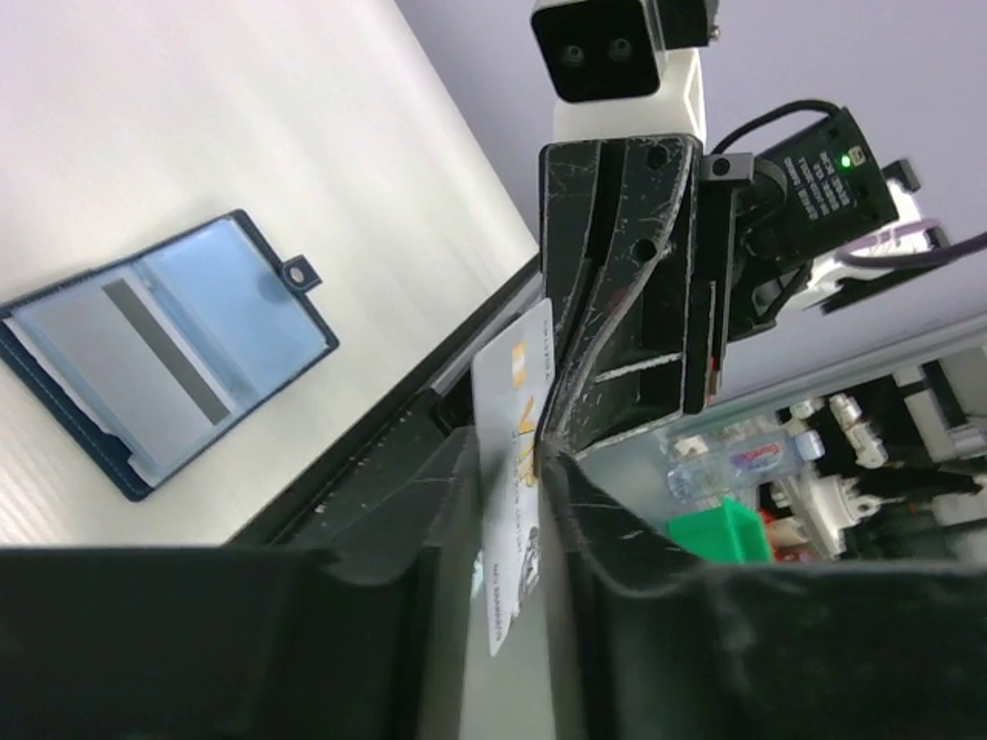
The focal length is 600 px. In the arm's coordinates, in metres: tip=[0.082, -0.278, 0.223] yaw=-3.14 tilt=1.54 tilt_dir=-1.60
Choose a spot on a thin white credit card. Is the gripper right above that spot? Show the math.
Thin white credit card: at (515, 366)
Where the gripper would land: (500, 450)
Offset right in the picture ≈ -0.004 m
Offset up in the picture ≈ 0.020 m
Picture right, in the arm's axes = (cos(yaw), sin(yaw)) = (cos(-3.14), sin(-3.14)) = (-1.000, -0.002)
Picture up, in the arm's axes = (-sin(yaw), cos(yaw)) = (0.002, -1.000)
Move = offset right × picture right + offset up × picture up = -0.004 × (-1.000, -0.002) + 0.020 × (0.002, -1.000) = (0.004, -0.020) m
Goal = tip + move = (0.082, -0.278) + (0.004, -0.020) = (0.086, -0.298) m
Distance to move = √(0.004² + (-0.020)²) = 0.02040 m
Lined up (within 0.02 m)? 0.02040 ≥ 0.02, so no
